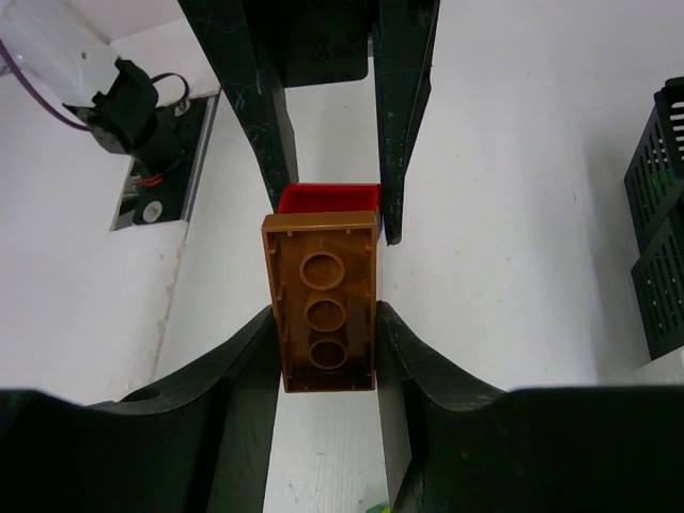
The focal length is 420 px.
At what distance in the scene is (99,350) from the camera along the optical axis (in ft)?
1.61

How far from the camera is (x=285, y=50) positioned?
0.549 feet

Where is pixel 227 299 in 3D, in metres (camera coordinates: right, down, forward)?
(-0.127, 0.044, 0.459)

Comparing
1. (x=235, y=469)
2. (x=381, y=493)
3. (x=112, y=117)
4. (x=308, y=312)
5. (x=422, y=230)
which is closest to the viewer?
(x=235, y=469)

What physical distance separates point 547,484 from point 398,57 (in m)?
0.13

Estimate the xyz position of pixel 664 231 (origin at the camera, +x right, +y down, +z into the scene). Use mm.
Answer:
(201, -18, 262)

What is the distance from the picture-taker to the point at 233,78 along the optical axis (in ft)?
0.43

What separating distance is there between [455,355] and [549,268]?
0.356 feet

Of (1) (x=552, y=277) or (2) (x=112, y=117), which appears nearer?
(1) (x=552, y=277)

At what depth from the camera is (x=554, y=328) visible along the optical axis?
33.8cm

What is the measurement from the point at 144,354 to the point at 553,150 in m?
0.47

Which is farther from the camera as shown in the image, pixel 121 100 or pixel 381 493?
pixel 121 100

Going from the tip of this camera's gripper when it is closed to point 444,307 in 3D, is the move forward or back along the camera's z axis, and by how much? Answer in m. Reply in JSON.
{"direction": "forward", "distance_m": 0.225}

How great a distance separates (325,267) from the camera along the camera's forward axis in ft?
0.41

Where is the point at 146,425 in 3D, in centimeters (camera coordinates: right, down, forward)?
(-2.2, 1.9, 4.8)

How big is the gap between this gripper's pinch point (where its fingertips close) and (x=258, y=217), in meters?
0.36

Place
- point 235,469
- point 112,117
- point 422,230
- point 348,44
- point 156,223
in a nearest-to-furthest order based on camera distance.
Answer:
point 235,469 < point 348,44 < point 422,230 < point 112,117 < point 156,223

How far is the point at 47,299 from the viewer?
557 millimetres

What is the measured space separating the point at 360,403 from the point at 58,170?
0.62 meters

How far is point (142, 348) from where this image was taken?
1.546ft

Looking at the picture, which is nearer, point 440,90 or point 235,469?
point 235,469

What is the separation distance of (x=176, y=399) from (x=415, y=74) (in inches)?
4.49

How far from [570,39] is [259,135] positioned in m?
0.44

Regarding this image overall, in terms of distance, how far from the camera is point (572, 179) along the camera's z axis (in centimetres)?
37.8

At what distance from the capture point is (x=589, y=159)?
379mm

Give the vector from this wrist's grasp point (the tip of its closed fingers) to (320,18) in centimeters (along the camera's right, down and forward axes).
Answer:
(-0.4, -10.8, 0.5)

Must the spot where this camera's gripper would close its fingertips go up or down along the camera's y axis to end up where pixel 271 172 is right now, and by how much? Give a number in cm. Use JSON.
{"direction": "up", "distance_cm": 4.9}
